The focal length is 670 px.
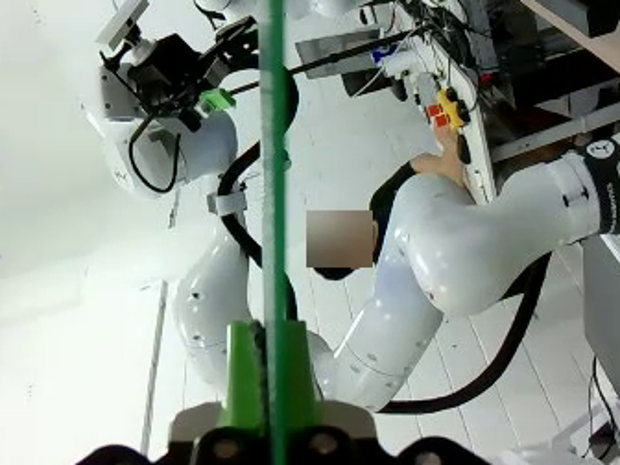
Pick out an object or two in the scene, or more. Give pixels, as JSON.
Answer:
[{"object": "PCB", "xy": [268, 50]}]

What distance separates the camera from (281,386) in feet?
0.380

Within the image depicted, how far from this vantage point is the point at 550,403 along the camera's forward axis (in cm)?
268.8

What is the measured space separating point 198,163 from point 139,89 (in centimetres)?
16.9

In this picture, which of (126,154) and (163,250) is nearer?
(126,154)

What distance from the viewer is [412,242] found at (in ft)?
2.695

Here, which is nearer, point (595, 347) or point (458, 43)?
point (595, 347)

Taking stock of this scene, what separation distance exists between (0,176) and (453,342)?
3.903 meters

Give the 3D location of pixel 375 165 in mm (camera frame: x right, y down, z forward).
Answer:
(434, -439, 4348)

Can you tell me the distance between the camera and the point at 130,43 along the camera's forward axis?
2.256 ft

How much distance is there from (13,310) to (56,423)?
47.81 inches

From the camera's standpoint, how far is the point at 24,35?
4474 millimetres

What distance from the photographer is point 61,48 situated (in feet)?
15.040

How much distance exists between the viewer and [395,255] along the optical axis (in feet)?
2.851

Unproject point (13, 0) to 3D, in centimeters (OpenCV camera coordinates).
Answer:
(-215.4, -167.6, 430.4)

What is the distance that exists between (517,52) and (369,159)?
256.9 cm

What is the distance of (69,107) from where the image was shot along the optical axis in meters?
4.865

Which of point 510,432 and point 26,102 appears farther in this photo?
point 26,102
